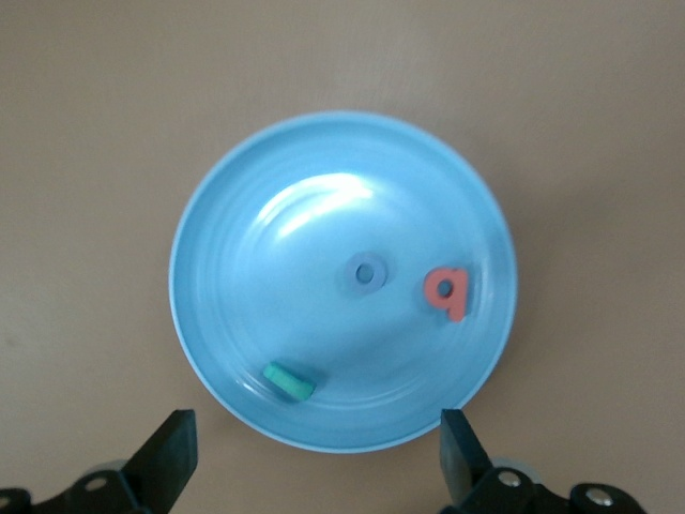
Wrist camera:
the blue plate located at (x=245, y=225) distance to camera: 9.8 in
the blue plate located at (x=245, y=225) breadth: 7.8 in
